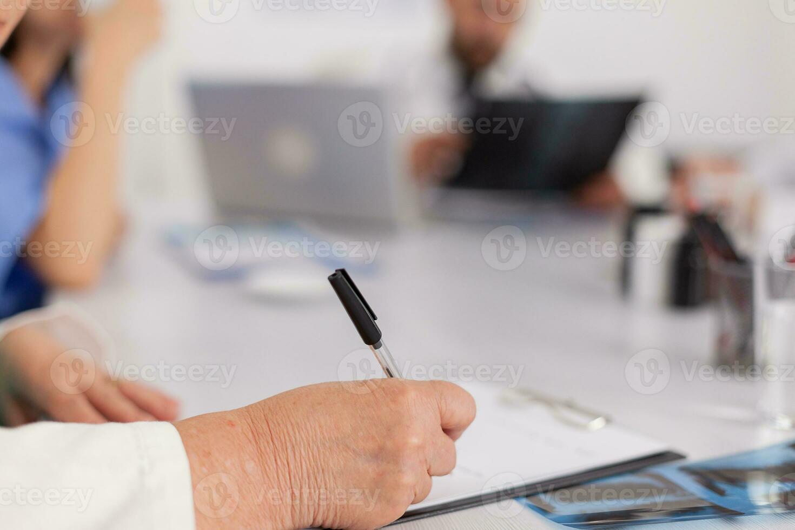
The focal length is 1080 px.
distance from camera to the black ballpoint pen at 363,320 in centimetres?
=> about 63.6 cm
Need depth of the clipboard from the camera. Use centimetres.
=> about 66.9 cm
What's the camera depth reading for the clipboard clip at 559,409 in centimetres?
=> about 74.0 cm
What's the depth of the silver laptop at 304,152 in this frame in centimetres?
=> about 129.8 cm
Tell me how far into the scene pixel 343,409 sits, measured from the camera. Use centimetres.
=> about 61.1 cm
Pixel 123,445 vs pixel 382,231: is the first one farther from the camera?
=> no
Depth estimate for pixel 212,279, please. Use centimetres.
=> about 110.1 cm
